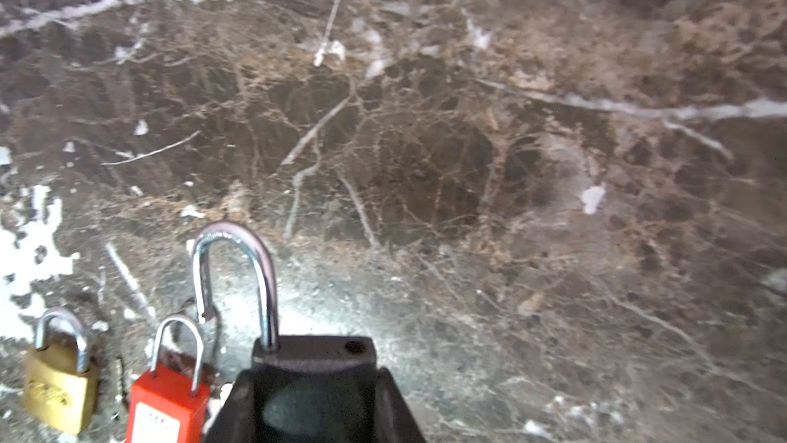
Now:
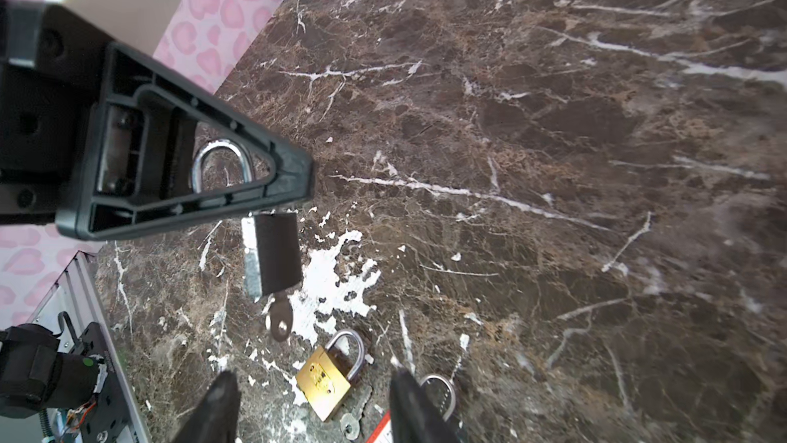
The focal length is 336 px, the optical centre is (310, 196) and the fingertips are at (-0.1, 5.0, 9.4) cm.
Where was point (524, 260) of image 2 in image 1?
[223, 92]
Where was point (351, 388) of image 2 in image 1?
[93, 376]
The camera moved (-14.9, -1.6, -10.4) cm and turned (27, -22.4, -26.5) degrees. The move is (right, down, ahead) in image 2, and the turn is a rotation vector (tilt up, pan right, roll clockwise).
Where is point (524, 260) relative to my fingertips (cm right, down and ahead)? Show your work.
Match in image 1: (223, 92)
Lens distortion: small
With the camera's turn undone = (223, 92) rotated by (-27, 22.4, 26.5) degrees = (372, 254)
Shift in x = 372 - 524 = -152 px
Pixels from centre = 372 - 310 = 62 px
Depth = (focal length * move right - pixels from centre * move ahead) / shift = (336 * (-14.9) - 62 * (-10.4)) / (-152) = (-5006.4 - (-644.8)) / (-152) = -4361.6 / (-152) = 28.7 cm
Right of the camera: about 18.3 cm
Down from the camera: about 5.1 cm
From the fingertips = (right, down, depth) - fingertips = (18.3, 5.1, 28.7) - (-0.1, 5.0, 9.4) = (18.4, 0.1, 19.3) cm
Would closing now pinch that exact spot? no
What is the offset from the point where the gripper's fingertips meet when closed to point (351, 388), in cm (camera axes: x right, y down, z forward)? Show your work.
Match in image 1: (93, 376)
Lens distortion: small
With the camera's turn undone = (93, 376) rotated by (-27, 22.4, 26.5) degrees = (111, 456)
Shift in x = 111 - 351 = -240 px
Pixels from centre = 111 - 310 = -199 px
Depth = (focal length * move right - pixels from centre * move ahead) / shift = (336 * (-14.9) - (-199) * (-10.4)) / (-240) = (-5006.4 - 2069.6) / (-240) = -7076 / (-240) = 29.5 cm
Right of the camera: about 3.6 cm
Down from the camera: about 15.7 cm
From the fingertips = (right, down, depth) - fingertips = (3.6, 15.7, 29.5) - (-0.1, 5.0, 9.4) = (3.7, 10.7, 20.1) cm
Would closing now pinch that exact spot? no
